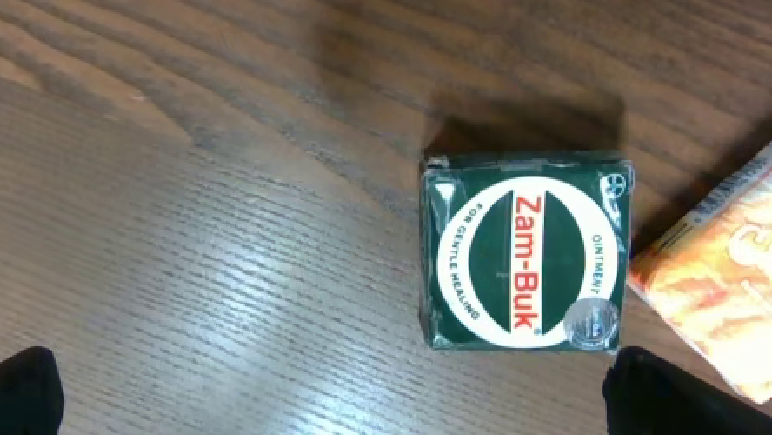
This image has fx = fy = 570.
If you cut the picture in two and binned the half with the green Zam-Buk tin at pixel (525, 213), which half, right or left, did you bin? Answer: right
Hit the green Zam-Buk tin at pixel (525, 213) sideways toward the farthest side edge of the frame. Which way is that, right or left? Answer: left
